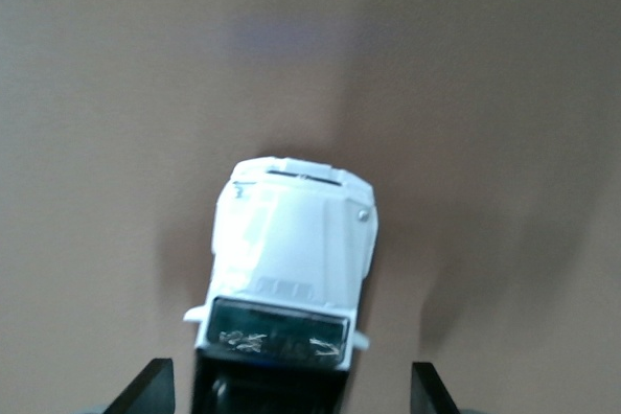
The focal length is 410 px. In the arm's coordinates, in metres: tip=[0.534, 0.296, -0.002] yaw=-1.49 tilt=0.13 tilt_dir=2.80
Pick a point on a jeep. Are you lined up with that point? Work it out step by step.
Jeep: pixel (292, 252)
Where the gripper would land: (295, 369)
Error right in the image: about 0.003 m
Error up in the image: about 0.059 m
Image right, in the arm's axes = (cos(yaw), sin(yaw)) = (cos(-1.49), sin(-1.49)) = (0.081, -0.997)
Image up, in the arm's axes = (-sin(yaw), cos(yaw)) = (0.997, 0.081)
Move = error right * image right + error up * image up = 0.003 * (0.081, -0.997) + 0.059 * (0.997, 0.081) = (0.059, 0.002) m
New position = tip + move = (0.534, 0.296) + (0.059, 0.002) = (0.593, 0.298) m
Length of the move = sqrt(0.059^2 + 0.002^2) = 0.059 m
Lined up (within 0.02 m)? 0.059 >= 0.02, so no
